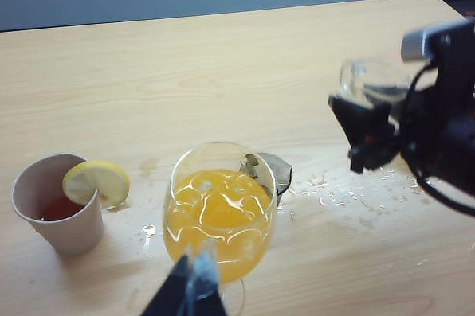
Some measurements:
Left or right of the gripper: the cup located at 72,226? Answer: Left.
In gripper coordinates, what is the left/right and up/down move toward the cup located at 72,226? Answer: 13 cm to the left, then 16 cm down.
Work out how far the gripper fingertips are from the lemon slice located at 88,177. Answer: About 26 cm.
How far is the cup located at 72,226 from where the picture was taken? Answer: About 32 cm.
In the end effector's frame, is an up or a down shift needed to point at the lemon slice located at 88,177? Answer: Down.
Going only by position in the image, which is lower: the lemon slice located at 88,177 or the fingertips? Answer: The fingertips.
